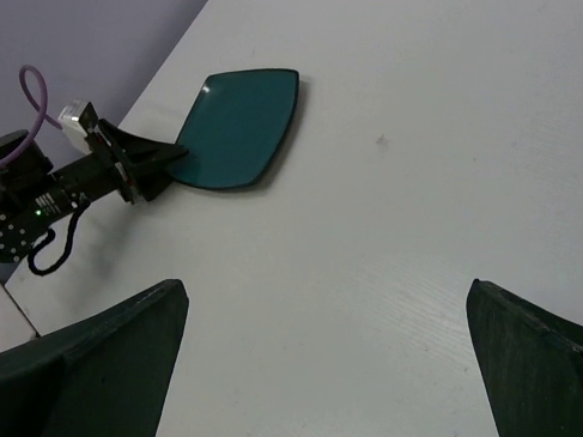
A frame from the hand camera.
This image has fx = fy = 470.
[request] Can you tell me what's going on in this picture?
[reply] A black robotic arm with a gripper reaches in from the left to the edge of a dark teal, rounded-square plate on a pale tabletop, while two dark gripper fingers show at the bottom corners.
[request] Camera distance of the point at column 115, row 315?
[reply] 112 millimetres, roughly.
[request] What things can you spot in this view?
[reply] I can see a dark teal plate, a pale tabletop, a black robotic arm with a purple cable, and two dark fingers in the foreground.
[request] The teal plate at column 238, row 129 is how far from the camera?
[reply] It's about 624 millimetres away.
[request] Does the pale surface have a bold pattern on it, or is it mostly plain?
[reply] It is mostly plain, with a small faint smudge in the upper part.
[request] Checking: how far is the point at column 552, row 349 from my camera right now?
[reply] Roughly 88 millimetres.
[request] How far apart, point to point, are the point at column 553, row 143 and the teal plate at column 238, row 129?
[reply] It comes to 375 millimetres.
